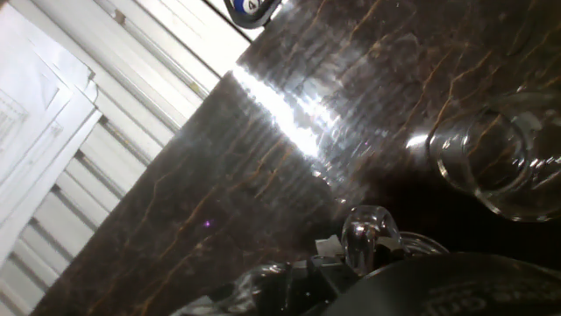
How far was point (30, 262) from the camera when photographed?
42.4 cm

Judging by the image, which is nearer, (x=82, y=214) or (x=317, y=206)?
(x=317, y=206)

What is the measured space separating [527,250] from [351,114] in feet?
0.64

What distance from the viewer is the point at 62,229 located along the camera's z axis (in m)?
0.42

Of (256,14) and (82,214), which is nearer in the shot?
(256,14)

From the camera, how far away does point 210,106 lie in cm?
38.8

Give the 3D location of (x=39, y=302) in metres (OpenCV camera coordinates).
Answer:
(-0.263, 0.151, 0.423)

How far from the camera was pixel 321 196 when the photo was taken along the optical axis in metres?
0.38

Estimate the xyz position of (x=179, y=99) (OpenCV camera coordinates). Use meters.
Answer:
(-0.107, -0.061, 0.396)

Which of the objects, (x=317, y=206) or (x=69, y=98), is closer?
(x=317, y=206)

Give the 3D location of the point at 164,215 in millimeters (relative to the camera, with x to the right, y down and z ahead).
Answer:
(-122, 55, 398)

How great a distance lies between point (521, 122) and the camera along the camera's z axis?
0.35 meters

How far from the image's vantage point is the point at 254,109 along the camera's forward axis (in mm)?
382

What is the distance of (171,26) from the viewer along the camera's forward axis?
39.6cm

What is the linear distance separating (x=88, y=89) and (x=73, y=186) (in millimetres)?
102

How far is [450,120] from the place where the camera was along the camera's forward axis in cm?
35.9

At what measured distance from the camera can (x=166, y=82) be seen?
1.304ft

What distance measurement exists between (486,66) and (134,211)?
362 millimetres

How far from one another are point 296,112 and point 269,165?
57 mm

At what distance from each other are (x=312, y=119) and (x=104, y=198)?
0.748 ft

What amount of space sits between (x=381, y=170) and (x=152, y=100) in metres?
0.23
